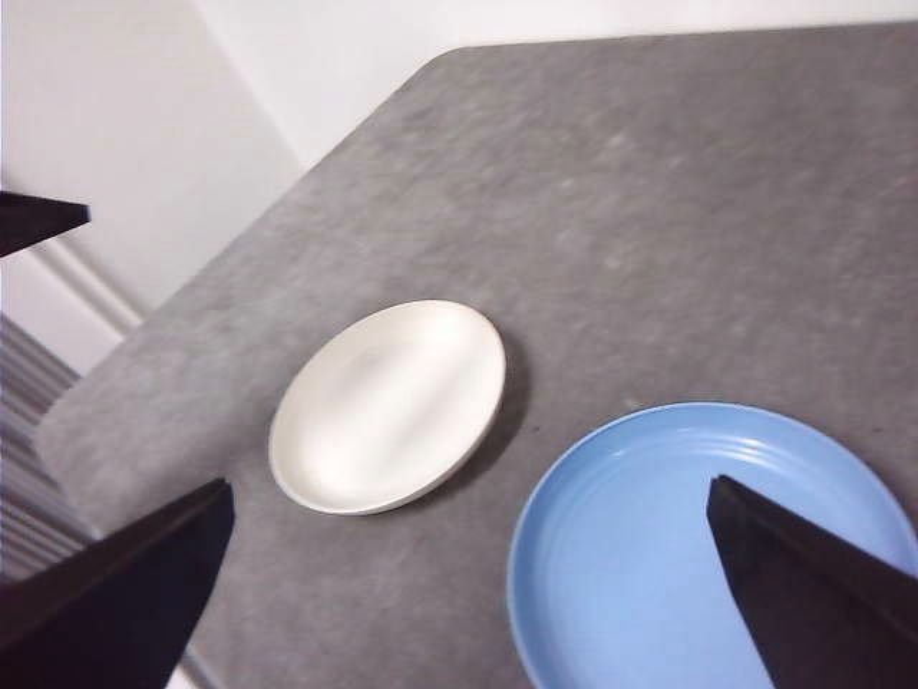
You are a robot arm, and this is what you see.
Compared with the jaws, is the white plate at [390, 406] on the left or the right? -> left
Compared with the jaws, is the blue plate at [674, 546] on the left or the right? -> right
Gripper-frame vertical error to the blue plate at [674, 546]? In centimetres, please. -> 16.1 down
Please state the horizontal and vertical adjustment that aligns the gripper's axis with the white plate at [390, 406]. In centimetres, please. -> 6.4 left and 16.2 down
